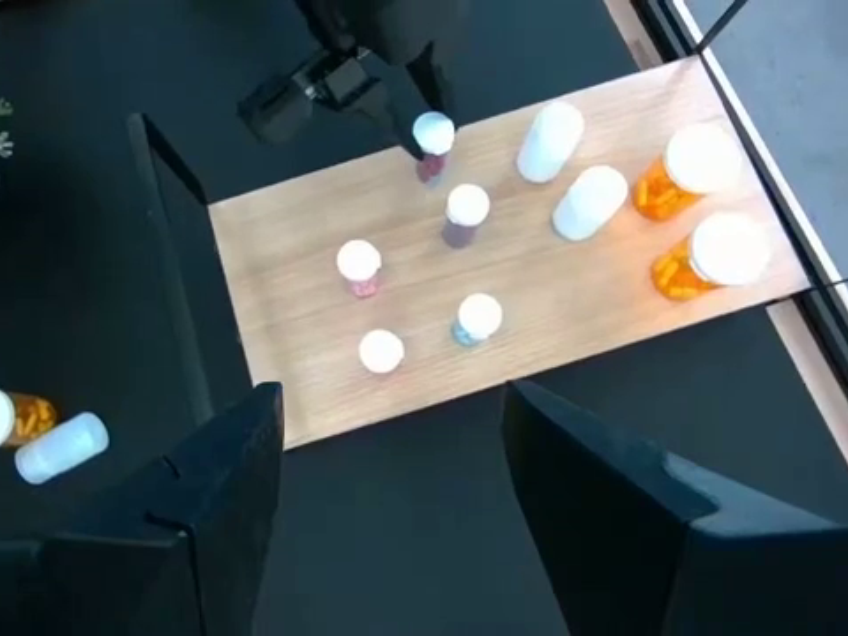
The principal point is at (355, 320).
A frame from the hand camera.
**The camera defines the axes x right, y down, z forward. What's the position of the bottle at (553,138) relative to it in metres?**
(0.133, -0.116, 0.377)

